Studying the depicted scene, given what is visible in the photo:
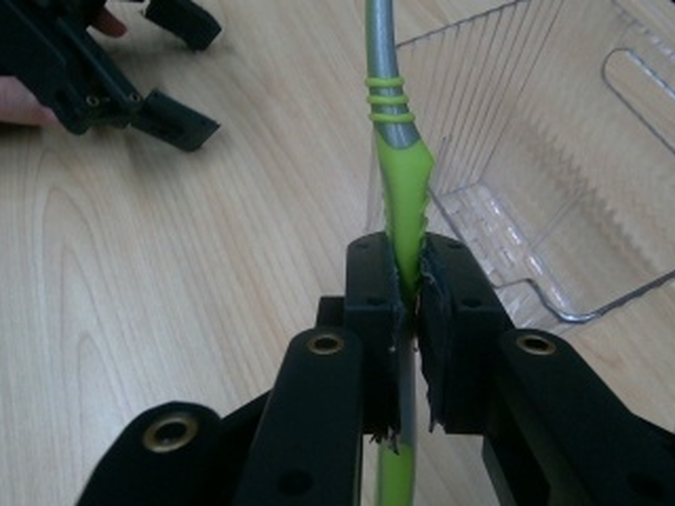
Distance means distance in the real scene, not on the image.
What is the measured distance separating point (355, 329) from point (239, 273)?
0.16 meters

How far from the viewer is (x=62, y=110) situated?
0.21 m

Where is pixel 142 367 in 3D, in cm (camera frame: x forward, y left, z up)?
(20.7, 8.6, -5.1)

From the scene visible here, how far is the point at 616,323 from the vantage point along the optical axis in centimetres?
22.4

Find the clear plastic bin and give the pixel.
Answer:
[587,180]

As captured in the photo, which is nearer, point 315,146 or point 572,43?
point 572,43

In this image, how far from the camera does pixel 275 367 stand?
0.686 feet

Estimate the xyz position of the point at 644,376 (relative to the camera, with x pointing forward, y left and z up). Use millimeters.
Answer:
(212, -147, -59)

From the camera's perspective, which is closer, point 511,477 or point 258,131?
point 511,477

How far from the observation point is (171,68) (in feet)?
0.98

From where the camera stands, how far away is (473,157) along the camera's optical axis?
24.0cm

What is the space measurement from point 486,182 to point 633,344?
0.11 meters

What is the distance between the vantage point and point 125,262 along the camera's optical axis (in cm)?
23.2

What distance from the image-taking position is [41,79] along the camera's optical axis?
8.12 inches

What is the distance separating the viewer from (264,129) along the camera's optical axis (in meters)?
0.28

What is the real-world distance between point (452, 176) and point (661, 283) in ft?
0.47

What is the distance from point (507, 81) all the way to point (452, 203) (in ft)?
0.25
